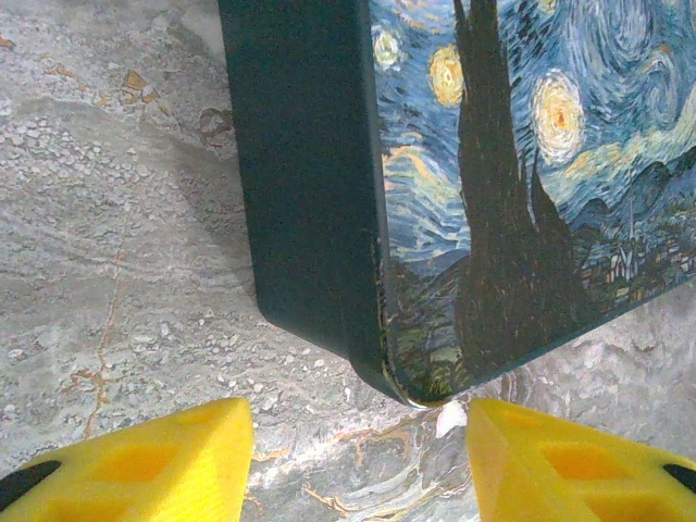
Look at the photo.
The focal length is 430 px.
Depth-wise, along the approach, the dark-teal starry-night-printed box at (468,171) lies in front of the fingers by 22 mm.
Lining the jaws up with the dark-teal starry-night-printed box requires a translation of 23 mm to the right and 50 mm up.
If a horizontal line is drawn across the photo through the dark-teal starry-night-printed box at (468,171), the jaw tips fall below it.
